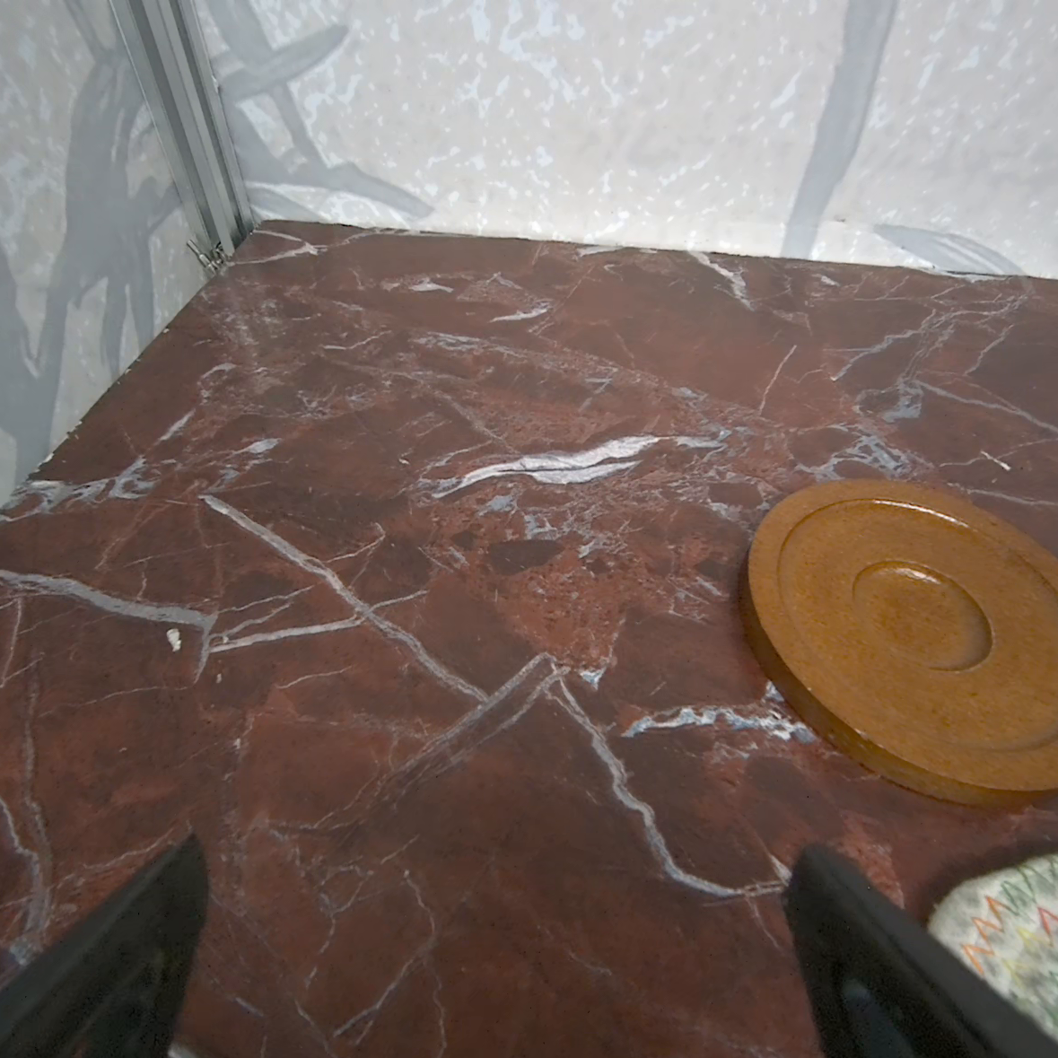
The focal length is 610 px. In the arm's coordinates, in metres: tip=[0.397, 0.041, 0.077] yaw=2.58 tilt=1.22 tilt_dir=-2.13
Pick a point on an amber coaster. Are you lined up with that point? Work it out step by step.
Amber coaster: at (931, 641)
Going straight down, the gripper lands at: (497, 975)
Error right in the picture ≈ 0.138 m
Error up in the picture ≈ 0.079 m
Picture right, in the arm's axes = (cos(yaw), sin(yaw)) = (cos(2.58), sin(2.58)) = (-0.846, 0.533)
Picture up, in the arm's axes = (-sin(yaw), cos(yaw)) = (-0.533, -0.846)
Move = error right × picture right + error up × picture up = 0.138 × (-0.846, 0.533) + 0.079 × (-0.533, -0.846) = (-0.159, 0.007) m
New position = tip + move = (0.397, 0.041) + (-0.159, 0.007) = (0.238, 0.048) m
Distance to move = √((-0.159)² + 0.007²) = 0.159 m
Lined up (within 0.02 m)? 0.159 ≥ 0.02, so no
